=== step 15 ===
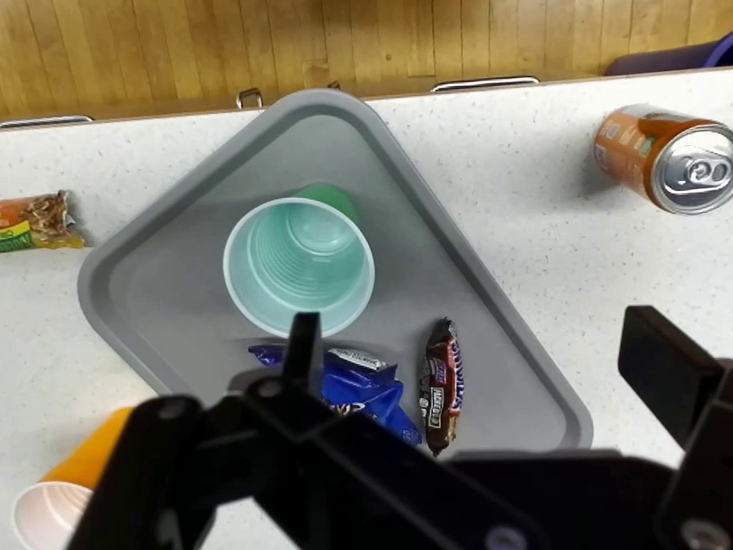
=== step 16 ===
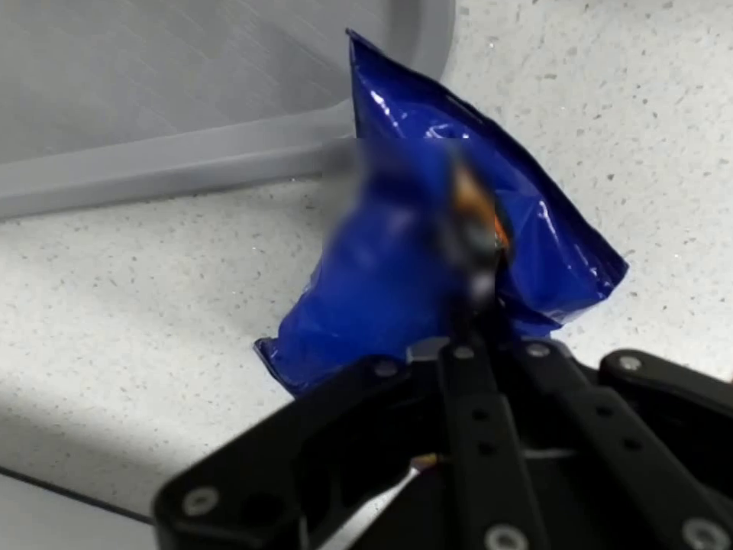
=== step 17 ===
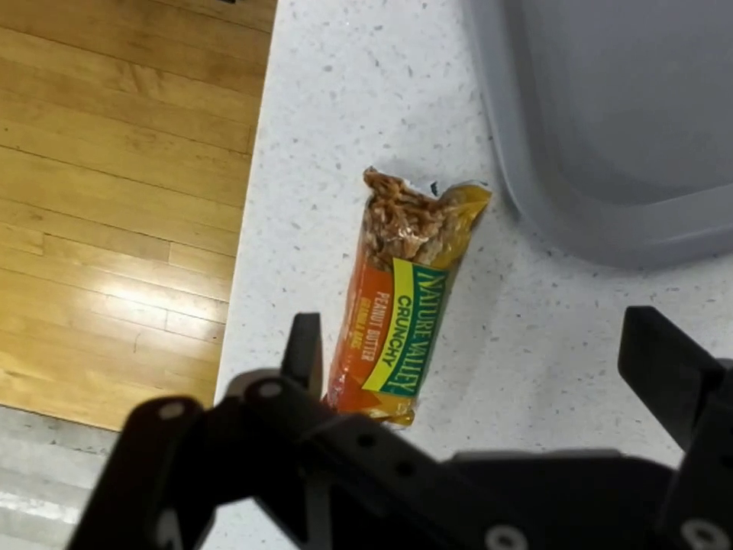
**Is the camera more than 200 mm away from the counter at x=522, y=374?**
yep

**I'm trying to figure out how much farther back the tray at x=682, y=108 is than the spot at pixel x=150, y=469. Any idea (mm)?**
117

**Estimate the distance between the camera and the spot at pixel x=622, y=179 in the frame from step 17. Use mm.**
221

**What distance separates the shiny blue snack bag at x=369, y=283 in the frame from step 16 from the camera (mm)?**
157

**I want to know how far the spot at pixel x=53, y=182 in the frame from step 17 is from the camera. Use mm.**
1158

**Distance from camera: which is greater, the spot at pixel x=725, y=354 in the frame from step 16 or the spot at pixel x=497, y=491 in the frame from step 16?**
spot at pixel x=725, y=354 in the frame from step 16

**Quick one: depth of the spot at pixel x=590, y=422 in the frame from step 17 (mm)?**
279

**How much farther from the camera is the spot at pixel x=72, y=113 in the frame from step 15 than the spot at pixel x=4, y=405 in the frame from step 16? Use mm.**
958

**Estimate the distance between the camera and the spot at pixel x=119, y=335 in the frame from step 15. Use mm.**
488

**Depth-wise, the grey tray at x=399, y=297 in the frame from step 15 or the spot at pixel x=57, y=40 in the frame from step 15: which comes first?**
grey tray at x=399, y=297 in the frame from step 15

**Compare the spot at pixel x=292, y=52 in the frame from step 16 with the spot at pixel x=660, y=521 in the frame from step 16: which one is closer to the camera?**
spot at pixel x=660, y=521 in the frame from step 16

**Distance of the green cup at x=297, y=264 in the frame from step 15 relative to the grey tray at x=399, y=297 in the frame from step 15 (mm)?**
95

